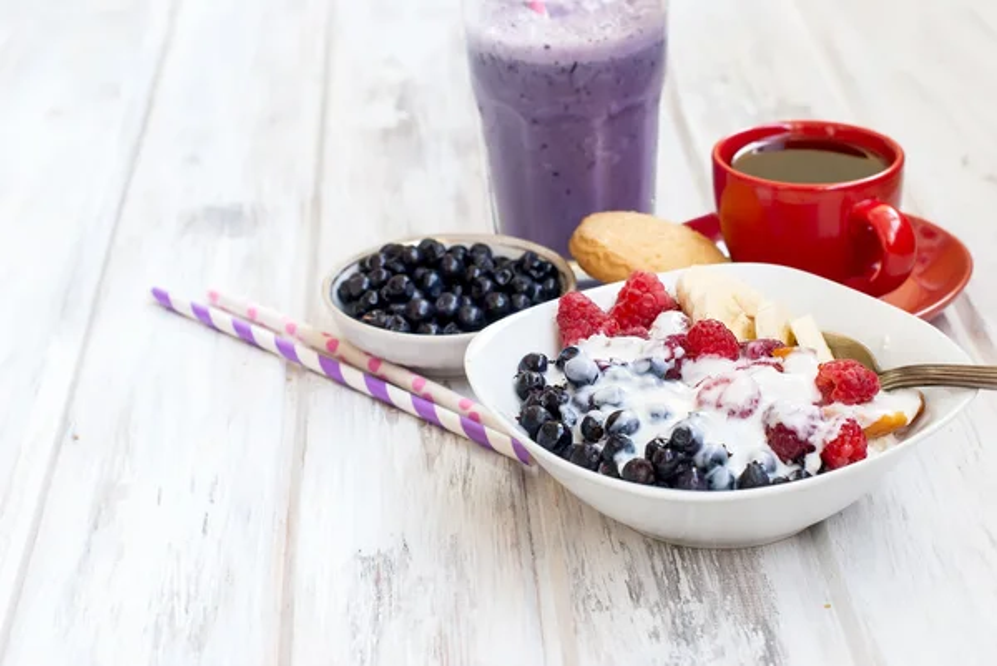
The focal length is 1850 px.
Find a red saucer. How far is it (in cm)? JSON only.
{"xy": [928, 266], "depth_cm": 79.2}
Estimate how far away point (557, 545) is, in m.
0.663
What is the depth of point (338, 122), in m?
1.024
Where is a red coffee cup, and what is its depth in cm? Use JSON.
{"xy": [818, 211], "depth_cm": 75.9}
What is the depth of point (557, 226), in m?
0.846
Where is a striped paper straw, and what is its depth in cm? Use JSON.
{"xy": [343, 374], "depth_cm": 75.5}
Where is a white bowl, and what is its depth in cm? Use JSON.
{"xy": [740, 504], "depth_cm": 60.8}
